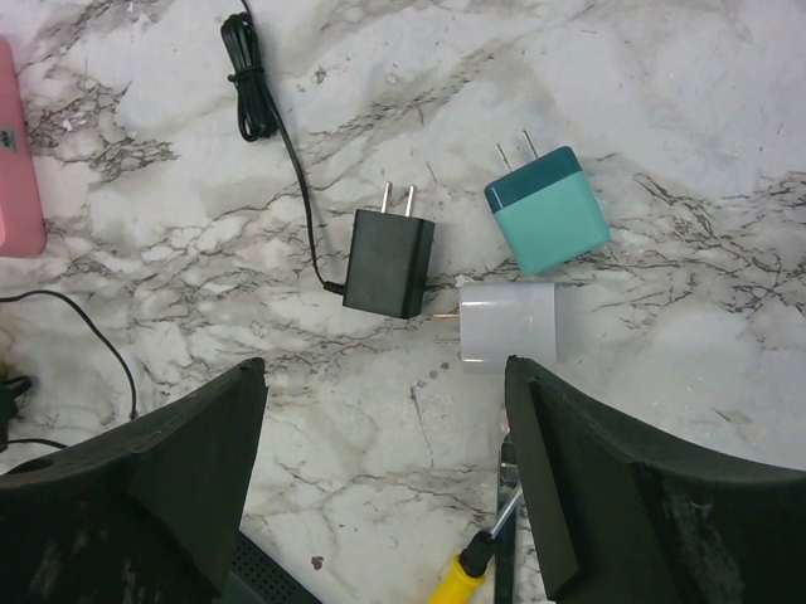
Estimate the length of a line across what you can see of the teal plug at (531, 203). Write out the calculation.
Real size ≈ 4.1 cm
Edges: (497, 220), (586, 176)
Size in pixels = √((586 - 497)² + (220 - 176)²) = 99 px
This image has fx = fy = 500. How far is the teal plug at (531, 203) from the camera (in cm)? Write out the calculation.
Distance from the camera = focal length × real size / size in pixels = 500 × 4.1 / 99 = 20.7 cm
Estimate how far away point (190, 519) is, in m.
0.096
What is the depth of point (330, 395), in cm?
27.7
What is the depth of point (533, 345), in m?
0.214
